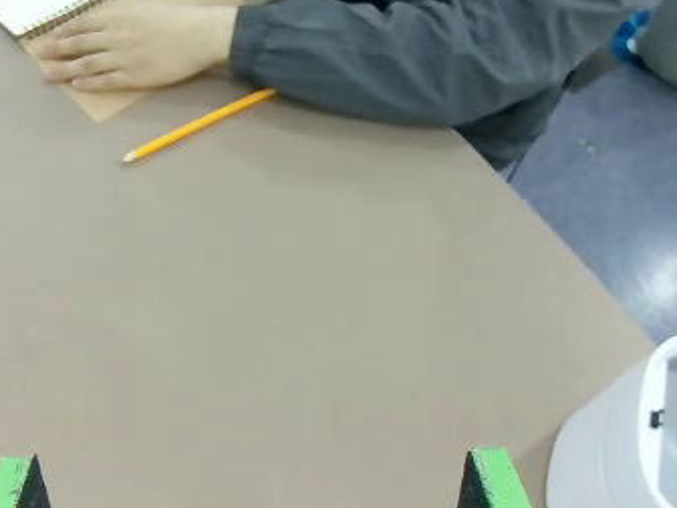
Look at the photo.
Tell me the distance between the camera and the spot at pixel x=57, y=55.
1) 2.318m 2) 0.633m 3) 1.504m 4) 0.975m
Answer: 2
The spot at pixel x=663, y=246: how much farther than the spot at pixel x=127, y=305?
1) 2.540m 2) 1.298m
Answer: 2
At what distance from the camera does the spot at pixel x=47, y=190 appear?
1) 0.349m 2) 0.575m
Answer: 2
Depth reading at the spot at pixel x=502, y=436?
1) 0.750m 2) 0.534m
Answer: 2
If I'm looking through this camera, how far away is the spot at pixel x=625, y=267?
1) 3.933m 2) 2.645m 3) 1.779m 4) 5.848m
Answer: 3
